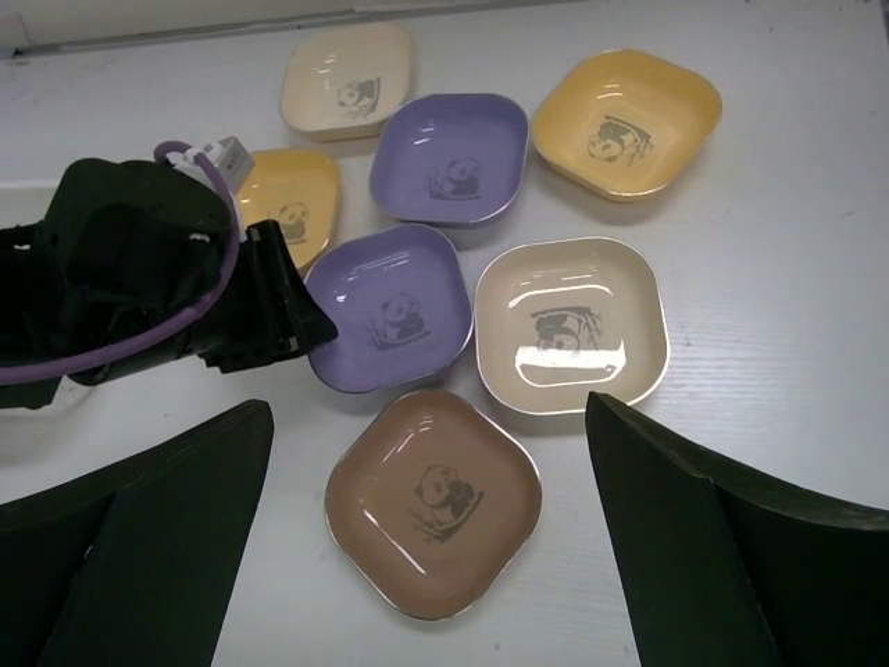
Guess how far the beige plate @ (570, 313) is from the lens. In centimetres, please.

45.9

Determine the physical width of the beige plate @ (570, 313). In centimetres, please.

14.7

Planning a pinch grasp on the cream plate @ (347, 79): how wide is it in centimetres?

13.7

